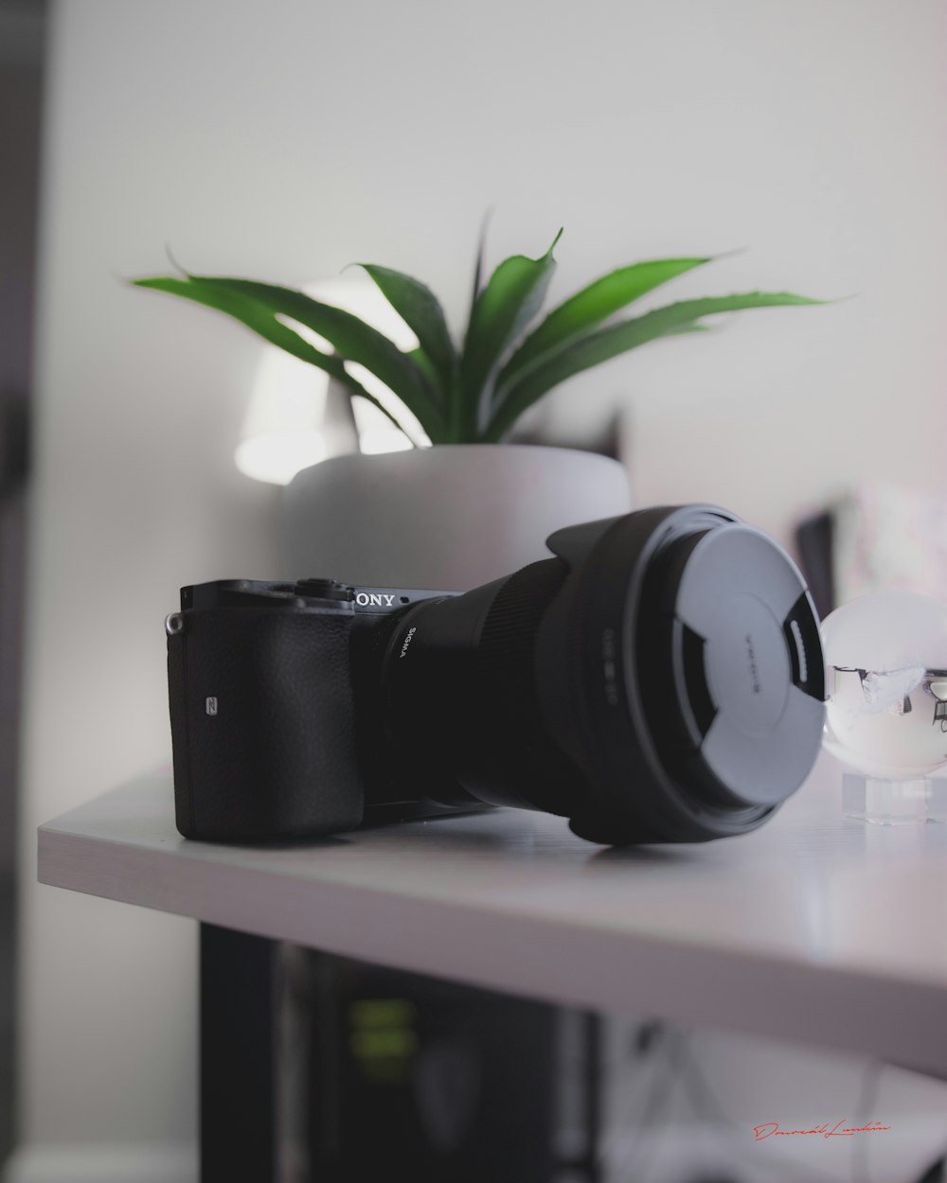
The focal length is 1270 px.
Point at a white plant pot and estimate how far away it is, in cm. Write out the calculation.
Position in the image: (441, 512)
Edge pixels: (283, 534), (629, 488)
Size in pixels = √((629 - 283)² + (534 - 488)²) = 349 px
Physical size ≈ 13.7 cm
Depth = focal length · physical size / size in pixels = 1270 · 13.7 / 349 = 49.9 cm
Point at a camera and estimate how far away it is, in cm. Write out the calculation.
Position in the image: (507, 690)
Edge pixels: (170, 718), (824, 666)
Size in pixels = √((824 - 170)² + (718 - 666)²) = 656 px
Physical size ≈ 16.6 cm
Depth = focal length · physical size / size in pixels = 1270 · 16.6 / 656 = 32.1 cm
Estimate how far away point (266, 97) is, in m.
0.704
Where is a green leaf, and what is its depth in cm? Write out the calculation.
Position in the image: (621, 344)
Edge pixels: (482, 436), (823, 302)
Size in pixels = √((823 - 482)² + (436 - 302)²) = 366 px
Physical size ≈ 15.5 cm
Depth = focal length · physical size / size in pixels = 1270 · 15.5 / 366 = 53.8 cm
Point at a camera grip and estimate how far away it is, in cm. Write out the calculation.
Position in the image: (263, 727)
Edge pixels: (251, 609), (273, 840)
Size in pixels = √((273 - 251)² + (840 - 609)²) = 232 px
Physical size ≈ 6.1 cm
Depth = focal length · physical size / size in pixels = 1270 · 6.1 / 232 = 33.4 cm
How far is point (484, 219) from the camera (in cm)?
71.8
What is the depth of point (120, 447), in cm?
67.3
